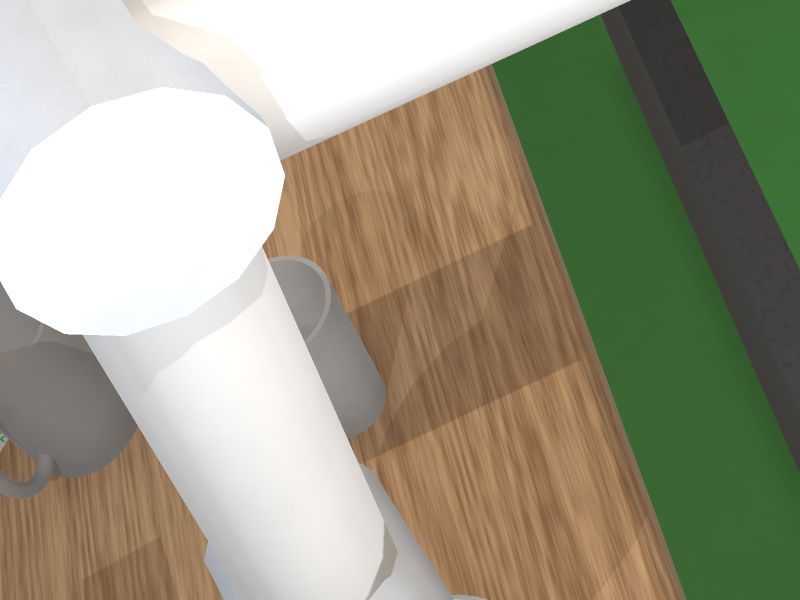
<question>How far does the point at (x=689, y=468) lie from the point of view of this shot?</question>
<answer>186.4 cm.</answer>
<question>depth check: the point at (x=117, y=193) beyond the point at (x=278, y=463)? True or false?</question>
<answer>False.</answer>
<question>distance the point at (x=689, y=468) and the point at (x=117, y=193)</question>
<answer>148.5 cm.</answer>
